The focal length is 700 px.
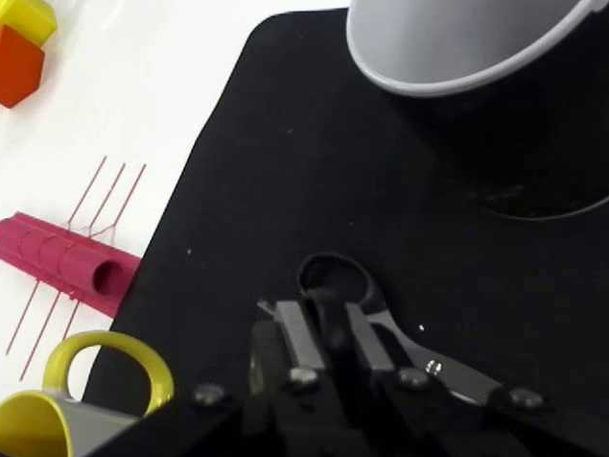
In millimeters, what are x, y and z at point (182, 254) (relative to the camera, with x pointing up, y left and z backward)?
(-16, 74, -418)

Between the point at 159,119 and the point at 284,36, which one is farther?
the point at 159,119

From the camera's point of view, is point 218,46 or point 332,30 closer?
point 332,30

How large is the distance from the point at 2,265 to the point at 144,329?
20.8 cm

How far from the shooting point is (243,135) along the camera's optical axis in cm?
43.4

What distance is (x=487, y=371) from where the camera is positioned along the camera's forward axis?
290mm

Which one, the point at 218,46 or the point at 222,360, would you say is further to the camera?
the point at 218,46

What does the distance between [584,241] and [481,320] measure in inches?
1.93

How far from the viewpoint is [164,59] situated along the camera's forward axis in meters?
0.532

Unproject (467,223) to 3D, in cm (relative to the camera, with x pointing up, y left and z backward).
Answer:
(0.2, -7.1, -32.4)

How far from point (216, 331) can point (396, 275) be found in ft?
0.347

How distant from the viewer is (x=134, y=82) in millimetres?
546

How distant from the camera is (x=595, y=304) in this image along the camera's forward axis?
28.0 cm

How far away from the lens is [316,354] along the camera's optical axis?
147 mm

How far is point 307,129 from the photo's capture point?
1.330 feet

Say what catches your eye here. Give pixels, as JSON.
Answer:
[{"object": "scissors", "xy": [436, 362]}]

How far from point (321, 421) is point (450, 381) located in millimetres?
190

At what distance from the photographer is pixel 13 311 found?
506 millimetres
